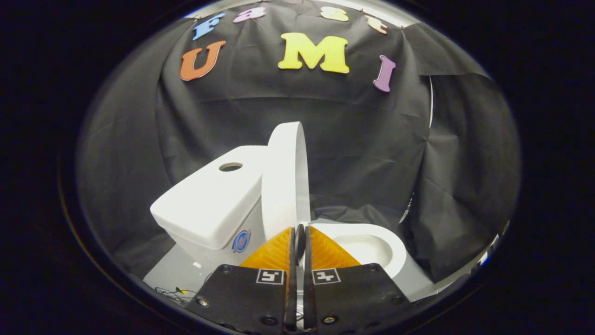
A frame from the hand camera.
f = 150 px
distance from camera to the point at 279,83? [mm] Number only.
693
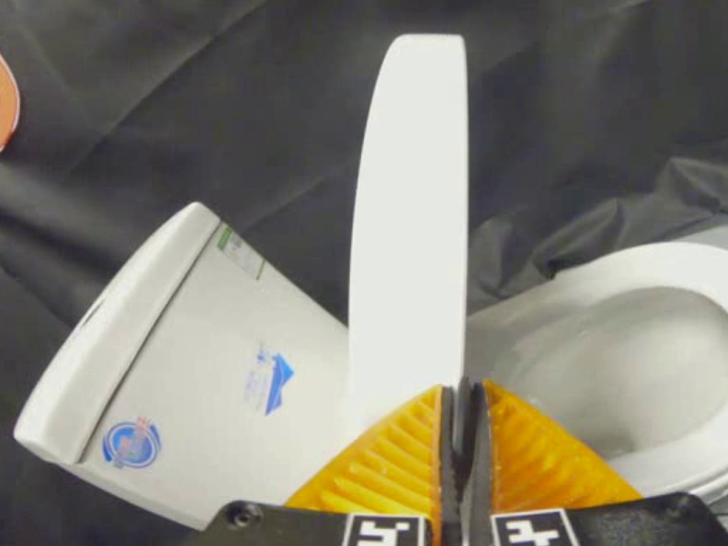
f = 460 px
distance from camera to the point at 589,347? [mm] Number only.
475
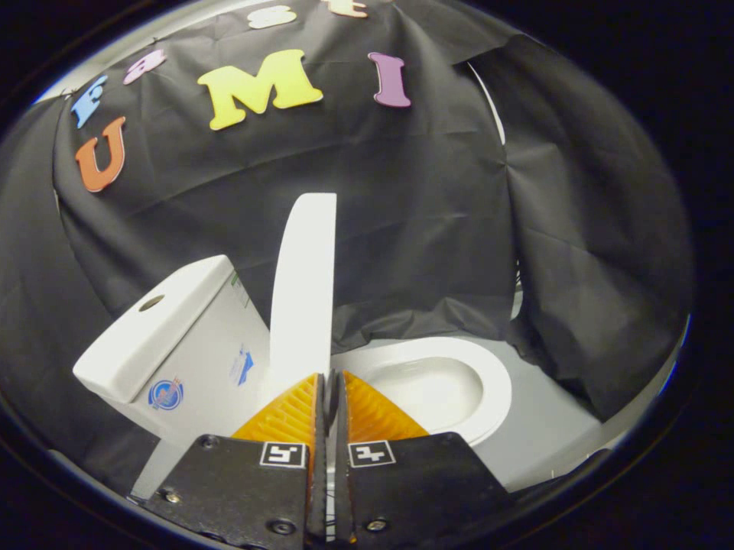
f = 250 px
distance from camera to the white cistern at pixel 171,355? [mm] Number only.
197
